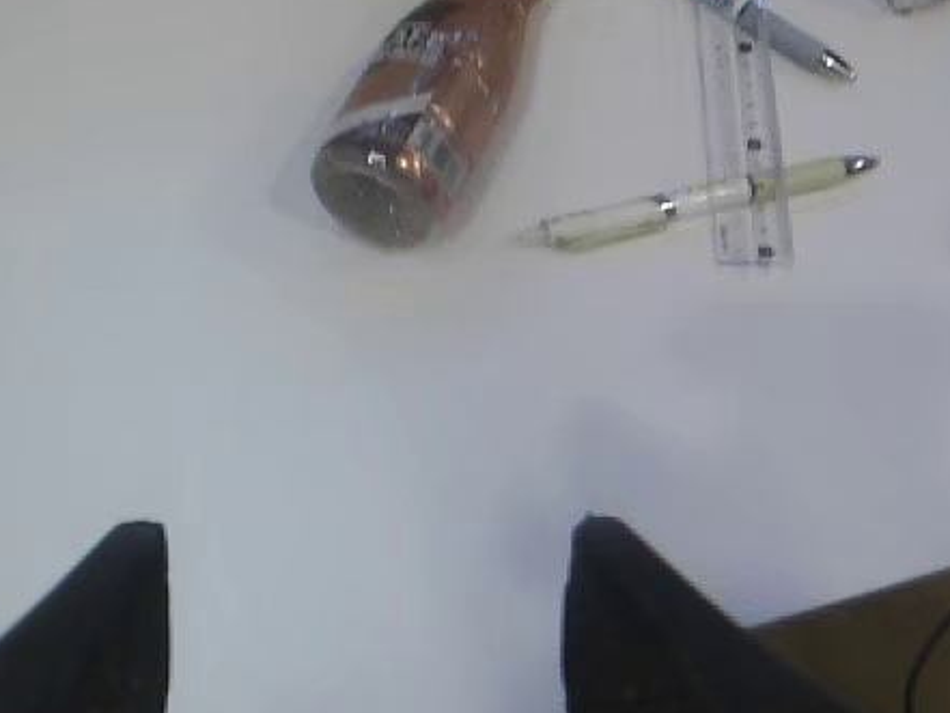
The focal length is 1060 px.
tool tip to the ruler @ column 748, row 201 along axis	318 mm
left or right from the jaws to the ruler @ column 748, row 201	Right
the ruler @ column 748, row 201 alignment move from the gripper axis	Right: 158 mm and down: 38 mm
